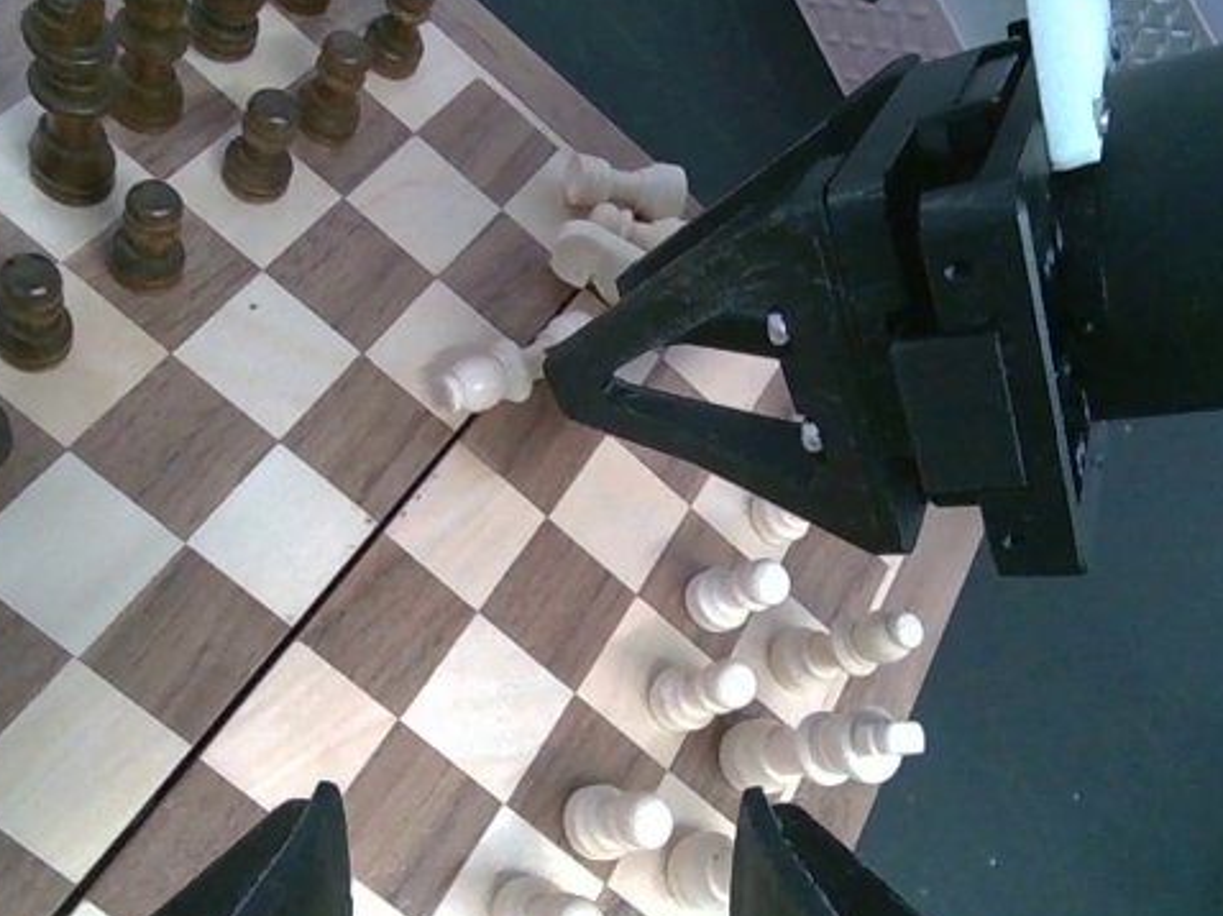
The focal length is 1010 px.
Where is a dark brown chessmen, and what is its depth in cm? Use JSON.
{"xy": [65, 29], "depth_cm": 17.6}
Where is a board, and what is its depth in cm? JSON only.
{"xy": [246, 576], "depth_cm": 20.9}
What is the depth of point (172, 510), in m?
0.21
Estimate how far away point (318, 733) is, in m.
0.20
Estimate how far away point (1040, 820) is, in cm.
31.5
